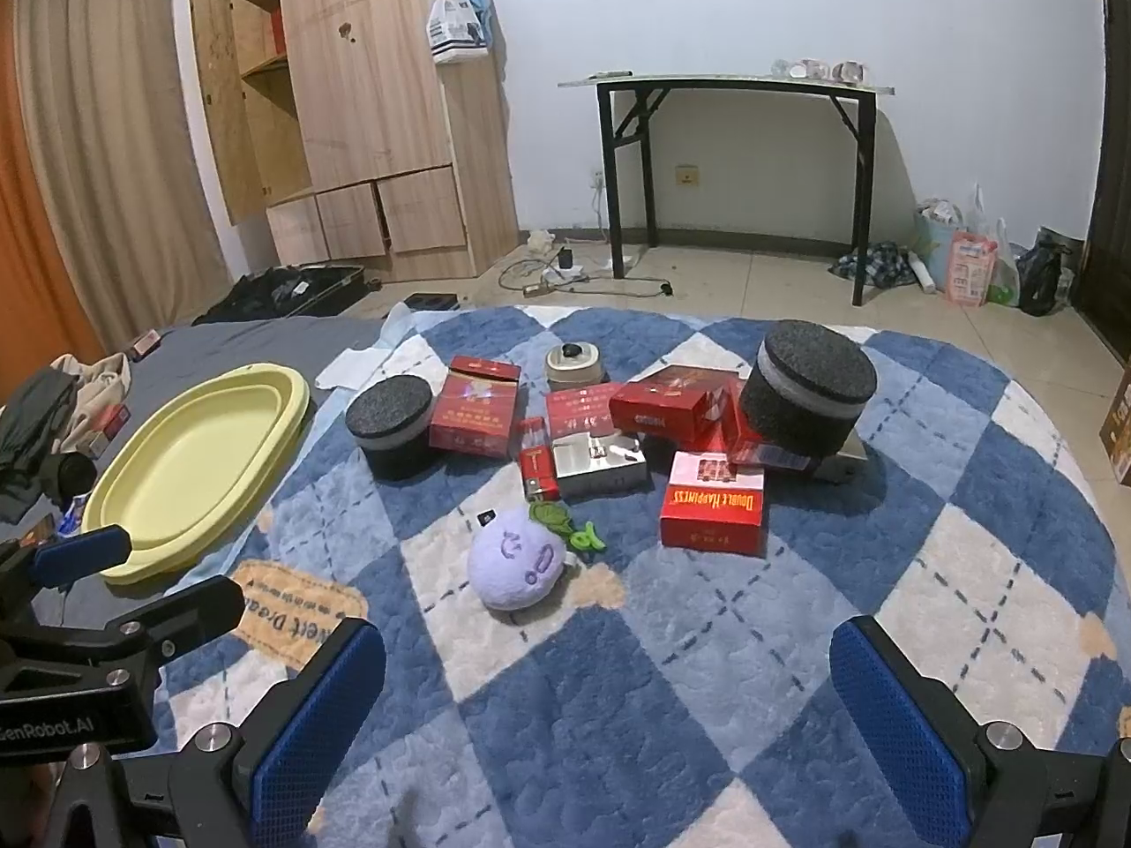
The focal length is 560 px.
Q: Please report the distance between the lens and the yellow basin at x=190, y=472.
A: 47.9cm
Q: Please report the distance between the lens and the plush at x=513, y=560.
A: 30.8cm
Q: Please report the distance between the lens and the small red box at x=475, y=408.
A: 42.2cm
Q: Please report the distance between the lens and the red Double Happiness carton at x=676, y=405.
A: 36.3cm
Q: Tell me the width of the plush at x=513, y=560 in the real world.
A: 5.6cm
